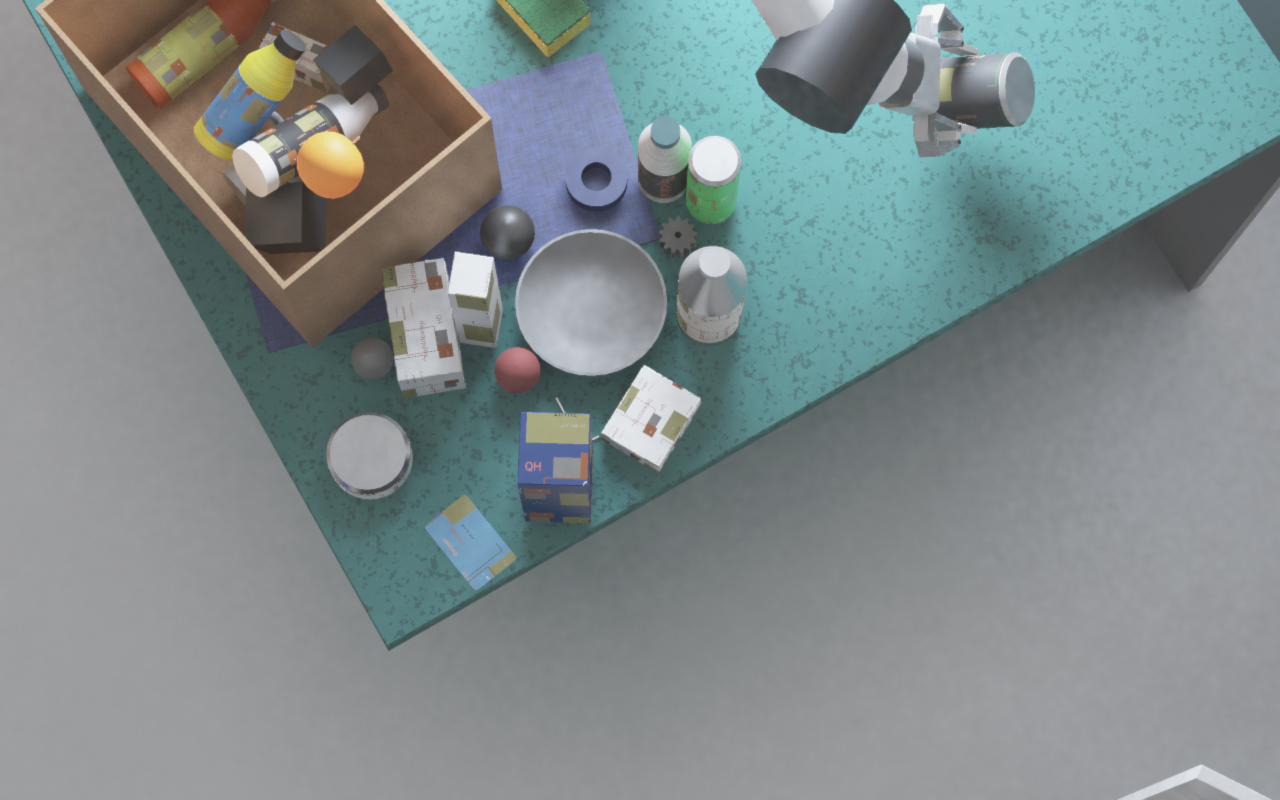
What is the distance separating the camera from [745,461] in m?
3.249

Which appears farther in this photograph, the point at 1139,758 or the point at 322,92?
the point at 1139,758

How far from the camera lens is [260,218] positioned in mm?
2506

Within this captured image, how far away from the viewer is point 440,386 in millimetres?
2571

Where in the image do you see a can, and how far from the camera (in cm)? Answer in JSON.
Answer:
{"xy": [987, 90], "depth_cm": 251.2}

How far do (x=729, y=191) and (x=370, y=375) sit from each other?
0.411 metres

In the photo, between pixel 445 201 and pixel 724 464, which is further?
pixel 724 464

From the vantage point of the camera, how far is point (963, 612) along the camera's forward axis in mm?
3204

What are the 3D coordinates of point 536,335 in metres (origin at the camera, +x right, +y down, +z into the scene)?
(-0.106, -0.066, 2.591)

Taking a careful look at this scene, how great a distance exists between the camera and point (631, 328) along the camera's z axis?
2.605m

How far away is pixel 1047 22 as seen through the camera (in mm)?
2694

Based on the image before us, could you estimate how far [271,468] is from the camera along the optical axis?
324.5 cm

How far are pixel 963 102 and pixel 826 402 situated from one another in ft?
2.628

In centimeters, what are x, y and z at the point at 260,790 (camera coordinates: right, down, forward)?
(-47.5, 48.8, 314.9)

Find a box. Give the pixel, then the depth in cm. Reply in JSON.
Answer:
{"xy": [555, 467], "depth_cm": 238.4}

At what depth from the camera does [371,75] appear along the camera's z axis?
2.509 meters

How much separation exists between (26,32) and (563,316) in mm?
1148

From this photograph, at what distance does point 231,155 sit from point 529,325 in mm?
347

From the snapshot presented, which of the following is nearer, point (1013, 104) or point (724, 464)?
point (1013, 104)
